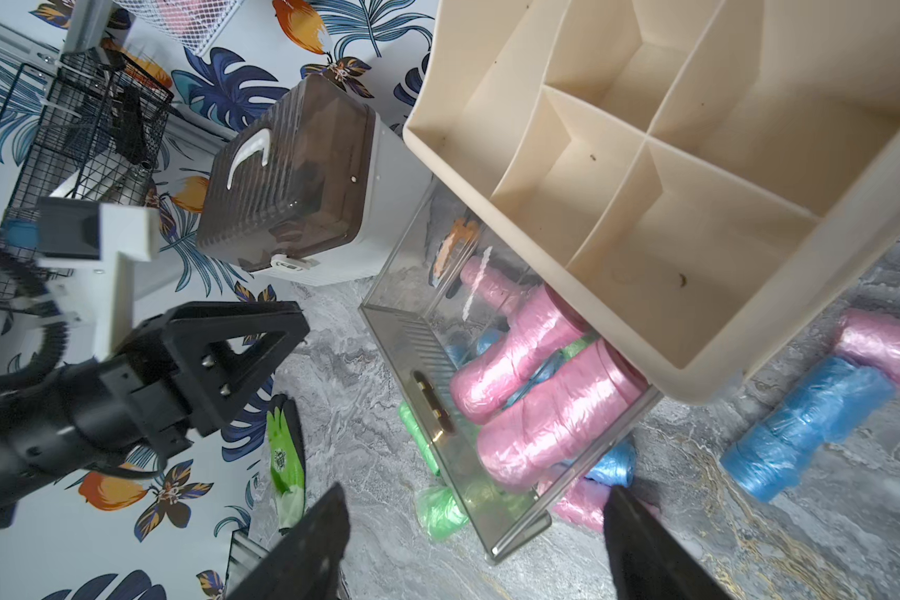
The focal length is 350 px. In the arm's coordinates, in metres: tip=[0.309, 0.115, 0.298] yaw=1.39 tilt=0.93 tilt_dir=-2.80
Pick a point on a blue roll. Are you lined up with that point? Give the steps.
Blue roll: at (841, 391)
Spot straight below the gripper: (572, 477)
Error right in the image ≈ 0.128 m
Error up in the image ≈ 0.042 m
Image right, in the arm's axes = (cos(yaw), sin(yaw)) = (cos(1.39), sin(1.39)) = (0.180, 0.984)
Image up, in the arm's axes = (-sin(yaw), cos(yaw)) = (-0.984, 0.180)
Move = error right × image right + error up × image up = 0.128 × (0.180, 0.984) + 0.042 × (-0.984, 0.180) = (-0.018, 0.134) m
Goal = tip + move = (0.309, 0.115) + (-0.018, 0.134) = (0.291, 0.249) m
Length of the move = √((-0.018)² + 0.134²) = 0.135 m
Lined up (within 0.02 m)? 0.135 ≥ 0.02, so no
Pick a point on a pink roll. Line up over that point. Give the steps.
Pink roll: at (879, 347)
Spot straight below the gripper: (572, 477)
Error right in the image ≈ 0.152 m
Error up in the image ≈ 0.067 m
Image right, in the arm's axes = (cos(yaw), sin(yaw)) = (cos(1.39), sin(1.39)) = (0.180, 0.984)
Image up, in the arm's axes = (-sin(yaw), cos(yaw)) = (-0.984, 0.180)
Move = error right × image right + error up × image up = 0.152 × (0.180, 0.984) + 0.067 × (-0.984, 0.180) = (-0.039, 0.162) m
Goal = tip + move = (0.309, 0.115) + (-0.039, 0.162) = (0.270, 0.277) m
Length of the move = √((-0.039)² + 0.162²) = 0.167 m
Lined up already (within 0.02 m)? 0.167 ≥ 0.02, so no
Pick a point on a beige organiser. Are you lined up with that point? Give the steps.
Beige organiser: at (677, 166)
Spot straight below the gripper: (572, 477)
Error right in the image ≈ 0.059 m
Error up in the image ≈ 0.096 m
Image right, in the arm's axes = (cos(yaw), sin(yaw)) = (cos(1.39), sin(1.39)) = (0.180, 0.984)
Image up, in the arm's axes = (-sin(yaw), cos(yaw)) = (-0.984, 0.180)
Move = error right × image right + error up × image up = 0.059 × (0.180, 0.984) + 0.096 × (-0.984, 0.180) = (-0.084, 0.075) m
Goal = tip + move = (0.309, 0.115) + (-0.084, 0.075) = (0.225, 0.190) m
Length of the move = √((-0.084)² + 0.075²) = 0.113 m
Lined up (within 0.02 m)? 0.113 ≥ 0.02, so no
